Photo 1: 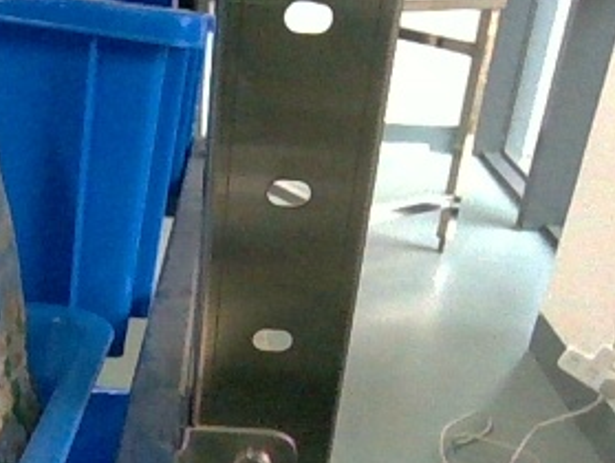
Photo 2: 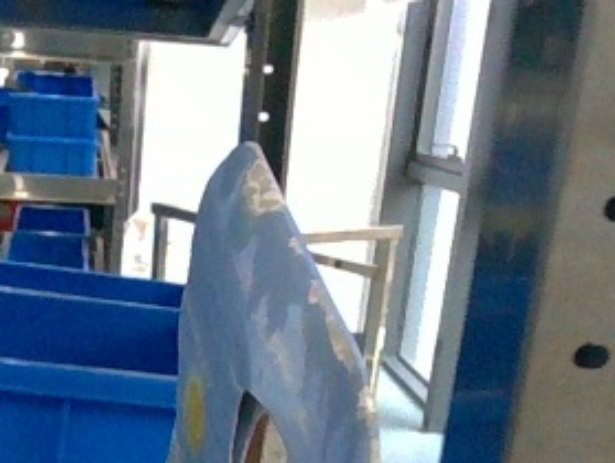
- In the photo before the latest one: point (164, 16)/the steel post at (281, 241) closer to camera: the steel post at (281, 241)
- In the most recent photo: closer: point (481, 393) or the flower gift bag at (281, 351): the flower gift bag at (281, 351)
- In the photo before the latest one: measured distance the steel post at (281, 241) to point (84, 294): 18.2 cm
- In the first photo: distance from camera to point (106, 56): 39.1 cm
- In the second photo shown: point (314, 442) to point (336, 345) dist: 0.9 cm
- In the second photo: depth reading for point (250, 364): 9.4 cm
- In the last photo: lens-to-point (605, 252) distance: 28.7 cm
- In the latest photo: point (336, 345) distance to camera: 8.2 cm
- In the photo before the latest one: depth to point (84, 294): 41.8 cm
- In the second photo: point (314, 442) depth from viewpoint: 8.1 cm
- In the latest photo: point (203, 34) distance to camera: 95.0 cm
